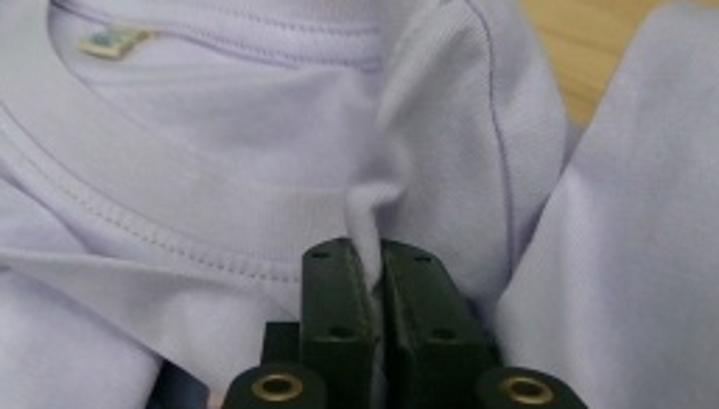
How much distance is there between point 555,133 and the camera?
4.42 inches

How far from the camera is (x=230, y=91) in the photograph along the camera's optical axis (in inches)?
5.89

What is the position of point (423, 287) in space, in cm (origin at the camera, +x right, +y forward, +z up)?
(0.9, 8.7, -1.2)

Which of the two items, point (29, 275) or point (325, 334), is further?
point (29, 275)

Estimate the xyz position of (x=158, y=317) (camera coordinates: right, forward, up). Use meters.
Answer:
(-0.036, 0.106, -0.020)

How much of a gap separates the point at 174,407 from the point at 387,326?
0.048m

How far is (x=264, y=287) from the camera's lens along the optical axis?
110 mm

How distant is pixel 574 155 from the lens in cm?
11.5

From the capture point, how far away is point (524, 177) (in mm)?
107

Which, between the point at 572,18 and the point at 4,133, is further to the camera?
the point at 572,18

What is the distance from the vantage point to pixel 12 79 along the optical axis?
14.7 cm

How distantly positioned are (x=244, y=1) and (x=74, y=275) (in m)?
0.097

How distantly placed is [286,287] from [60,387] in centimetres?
4.3

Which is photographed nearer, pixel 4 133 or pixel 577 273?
pixel 577 273

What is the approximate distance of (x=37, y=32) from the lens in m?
0.160

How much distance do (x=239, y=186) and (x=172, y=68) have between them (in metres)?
0.051

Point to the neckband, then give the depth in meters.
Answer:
(141,200), 0.123 meters

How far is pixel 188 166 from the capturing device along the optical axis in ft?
0.431
